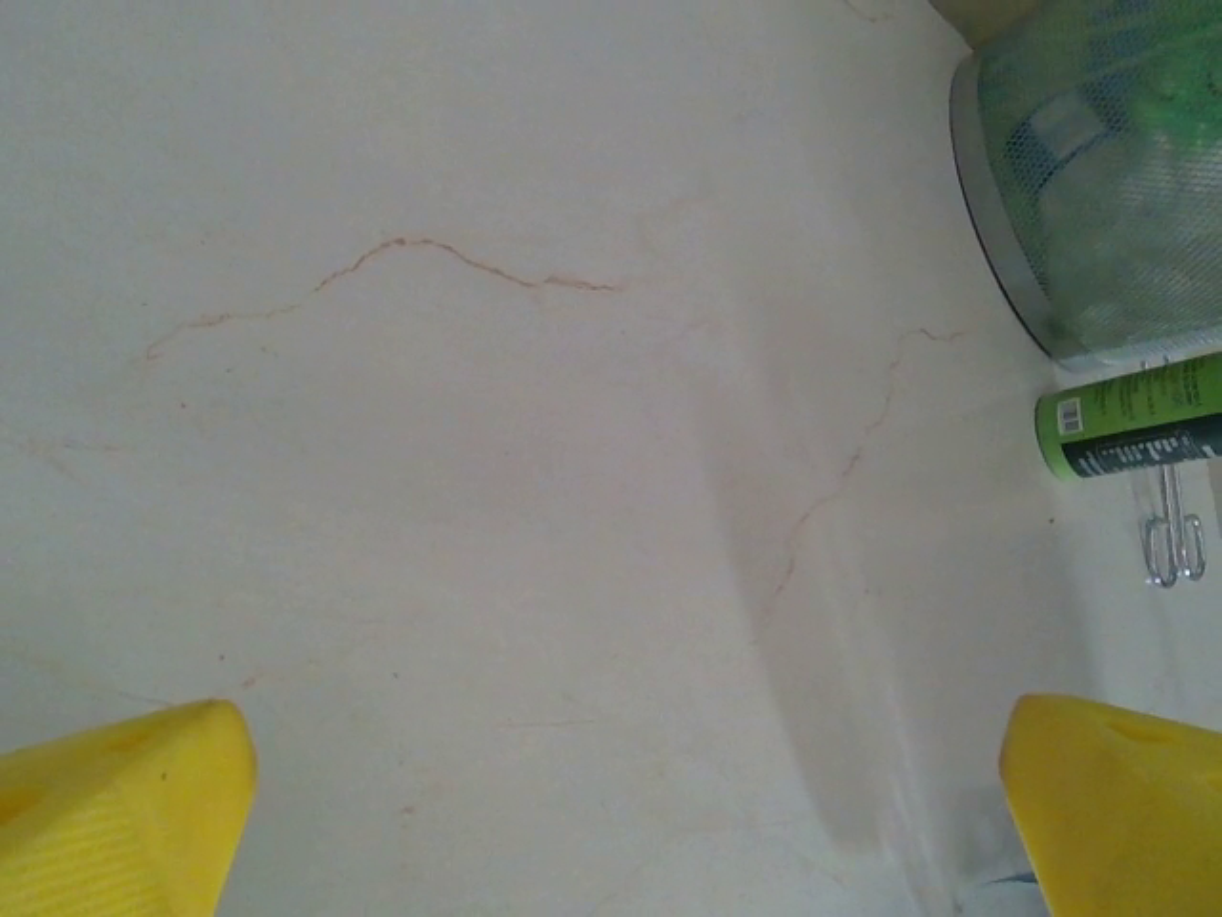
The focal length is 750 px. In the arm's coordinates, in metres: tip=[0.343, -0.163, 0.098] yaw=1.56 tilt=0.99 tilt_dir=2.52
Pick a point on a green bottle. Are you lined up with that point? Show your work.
Green bottle: at (1148, 419)
Going straight down, the gripper lands at: (363, 721)
Offset right in the image ≈ 0.357 m
Offset up in the image ≈ 0.129 m
Image right, in the arm's axes = (cos(yaw), sin(yaw)) = (cos(1.56), sin(1.56)) = (0.011, 1.000)
Image up, in the arm's axes = (-sin(yaw), cos(yaw)) = (-1.000, 0.011)
Move = offset right × image right + offset up × image up = 0.357 × (0.011, 1.000) + 0.129 × (-1.000, 0.011) = (-0.125, 0.358) m
Target = tip + move = (0.343, -0.163) + (-0.125, 0.358) = (0.218, 0.195) m
Length of the move = √((-0.125)² + 0.358²) = 0.379 m
Lined up (within 0.02 m)? 0.379 ≥ 0.02, so no
